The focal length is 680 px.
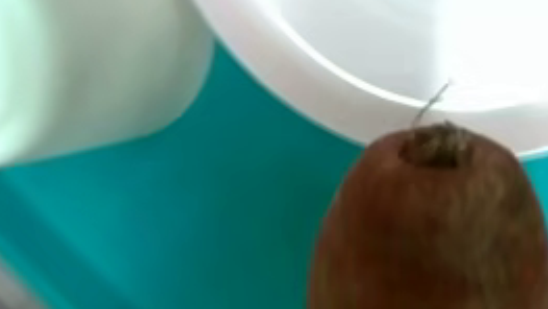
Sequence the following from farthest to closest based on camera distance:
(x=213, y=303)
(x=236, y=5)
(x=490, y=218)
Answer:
(x=213, y=303) > (x=236, y=5) > (x=490, y=218)

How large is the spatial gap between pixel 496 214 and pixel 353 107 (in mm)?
155

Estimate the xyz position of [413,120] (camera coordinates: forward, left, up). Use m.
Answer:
(0.214, -0.045, 0.011)

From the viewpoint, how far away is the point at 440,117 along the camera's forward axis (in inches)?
8.43

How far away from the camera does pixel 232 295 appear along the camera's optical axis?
0.258 metres

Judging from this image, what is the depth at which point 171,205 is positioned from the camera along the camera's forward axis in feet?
0.836

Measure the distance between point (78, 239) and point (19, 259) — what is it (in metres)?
0.020

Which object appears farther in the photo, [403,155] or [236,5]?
[236,5]

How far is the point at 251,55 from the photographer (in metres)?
0.213

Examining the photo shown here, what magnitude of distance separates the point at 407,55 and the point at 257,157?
0.211 ft

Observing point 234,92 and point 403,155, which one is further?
point 234,92

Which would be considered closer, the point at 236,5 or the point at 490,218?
the point at 490,218

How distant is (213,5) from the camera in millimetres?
210

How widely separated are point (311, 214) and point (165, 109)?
6.1 cm

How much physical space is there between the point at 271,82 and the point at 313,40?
0.020m

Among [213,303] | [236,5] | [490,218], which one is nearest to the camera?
[490,218]

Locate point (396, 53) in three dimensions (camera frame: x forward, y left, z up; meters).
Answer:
(0.217, -0.040, 0.033)

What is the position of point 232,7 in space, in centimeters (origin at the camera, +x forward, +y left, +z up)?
(21.2, 1.1, 4.4)

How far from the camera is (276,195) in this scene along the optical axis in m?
0.246

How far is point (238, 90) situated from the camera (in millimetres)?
240

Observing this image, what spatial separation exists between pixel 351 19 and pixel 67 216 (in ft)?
0.415

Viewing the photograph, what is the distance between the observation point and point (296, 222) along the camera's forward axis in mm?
246

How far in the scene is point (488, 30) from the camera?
0.211m
